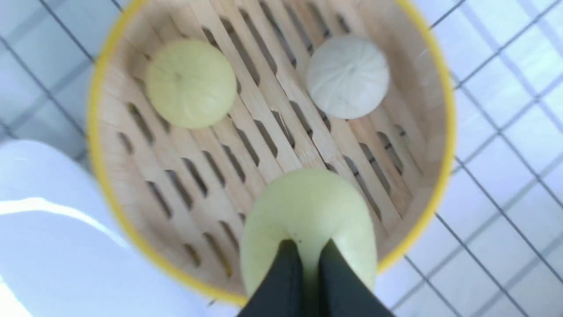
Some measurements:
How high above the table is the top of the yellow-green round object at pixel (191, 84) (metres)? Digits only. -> 0.059
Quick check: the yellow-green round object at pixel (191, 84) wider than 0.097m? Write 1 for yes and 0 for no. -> 0
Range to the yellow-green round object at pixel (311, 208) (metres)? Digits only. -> 0.116
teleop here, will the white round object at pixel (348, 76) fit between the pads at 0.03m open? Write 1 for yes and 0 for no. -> 0
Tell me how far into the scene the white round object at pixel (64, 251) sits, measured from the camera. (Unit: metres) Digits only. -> 0.297
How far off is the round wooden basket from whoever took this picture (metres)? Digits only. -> 0.281
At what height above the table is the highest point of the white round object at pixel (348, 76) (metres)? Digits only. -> 0.063
